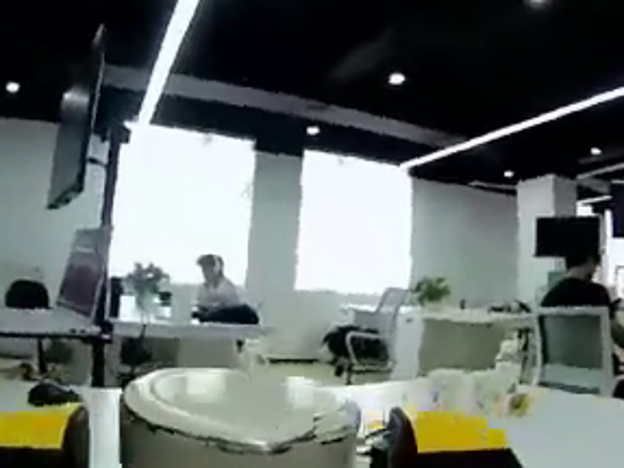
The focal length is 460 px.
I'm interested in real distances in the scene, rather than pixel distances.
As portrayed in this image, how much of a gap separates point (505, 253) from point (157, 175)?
176.10 inches

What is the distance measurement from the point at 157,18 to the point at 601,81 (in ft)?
12.844

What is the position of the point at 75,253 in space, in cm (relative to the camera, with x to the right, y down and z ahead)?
(-63.8, 6.0, 112.8)

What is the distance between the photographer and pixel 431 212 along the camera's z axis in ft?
18.077

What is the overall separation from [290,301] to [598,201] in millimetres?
4548

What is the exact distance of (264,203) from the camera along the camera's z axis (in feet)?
16.130

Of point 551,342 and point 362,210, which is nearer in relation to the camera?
point 551,342

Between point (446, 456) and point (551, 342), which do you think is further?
point (551, 342)

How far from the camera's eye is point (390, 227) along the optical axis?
5442 millimetres

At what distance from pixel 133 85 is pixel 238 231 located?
1.840 metres

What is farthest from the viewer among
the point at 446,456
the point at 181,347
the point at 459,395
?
the point at 181,347

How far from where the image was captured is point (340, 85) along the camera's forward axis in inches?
163.28

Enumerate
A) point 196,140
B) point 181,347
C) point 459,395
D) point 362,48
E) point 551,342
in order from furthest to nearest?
1. point 196,140
2. point 362,48
3. point 181,347
4. point 551,342
5. point 459,395

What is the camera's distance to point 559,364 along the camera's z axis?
2.037 metres

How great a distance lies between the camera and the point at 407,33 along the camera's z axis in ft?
10.664

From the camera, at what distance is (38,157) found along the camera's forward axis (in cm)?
402.9

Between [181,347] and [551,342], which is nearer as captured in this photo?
[551,342]

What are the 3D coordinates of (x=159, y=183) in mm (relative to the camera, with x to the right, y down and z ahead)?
(-1551, -511, 4499)

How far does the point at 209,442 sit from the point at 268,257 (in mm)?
4776

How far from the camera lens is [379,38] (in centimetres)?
333.0

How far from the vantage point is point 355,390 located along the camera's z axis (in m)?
1.079

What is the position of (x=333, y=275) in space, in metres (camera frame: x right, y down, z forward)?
(0.245, 0.453, 5.052)

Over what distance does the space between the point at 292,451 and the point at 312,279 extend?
489.8cm
